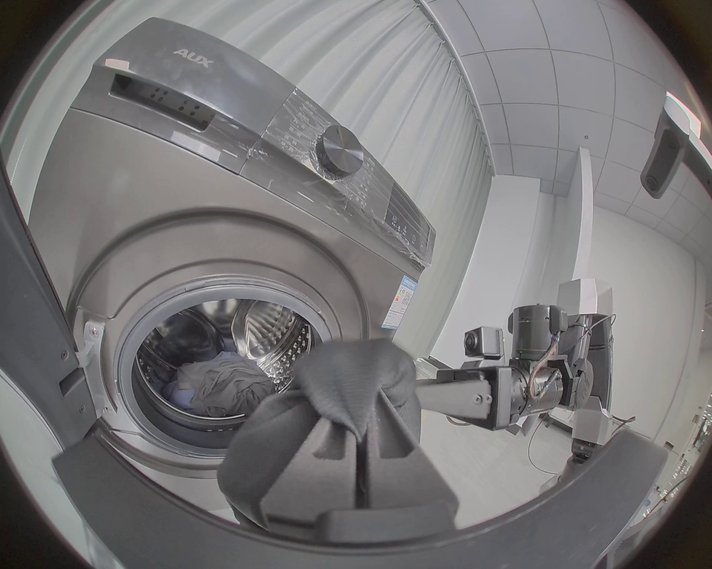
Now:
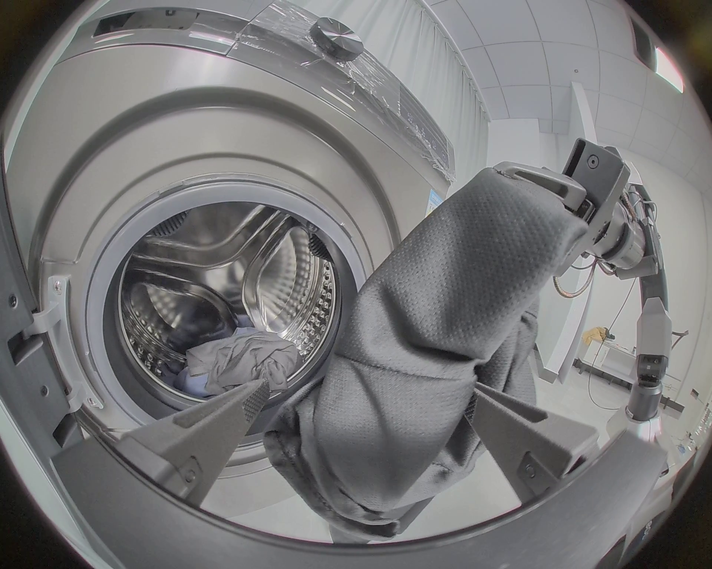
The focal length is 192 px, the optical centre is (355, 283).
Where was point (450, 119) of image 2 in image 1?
[455, 171]
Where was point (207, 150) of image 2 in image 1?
[221, 257]
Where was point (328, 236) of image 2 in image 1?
[306, 320]
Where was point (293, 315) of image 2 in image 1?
[273, 343]
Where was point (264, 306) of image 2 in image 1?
[249, 333]
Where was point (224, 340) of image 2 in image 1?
[210, 363]
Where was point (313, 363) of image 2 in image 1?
[282, 397]
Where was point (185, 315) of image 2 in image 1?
[176, 330]
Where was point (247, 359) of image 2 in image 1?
[231, 388]
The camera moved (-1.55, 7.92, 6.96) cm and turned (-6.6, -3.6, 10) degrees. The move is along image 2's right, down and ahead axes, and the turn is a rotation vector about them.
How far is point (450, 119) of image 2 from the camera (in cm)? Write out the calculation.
In image 1: (455, 171)
Lens distortion: too large to triangulate
Depth by eye ~ 121.3 cm
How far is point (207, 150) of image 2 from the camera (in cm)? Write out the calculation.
In image 1: (221, 257)
Lens distortion: too large to triangulate
Depth by eye ~ 10.6 cm
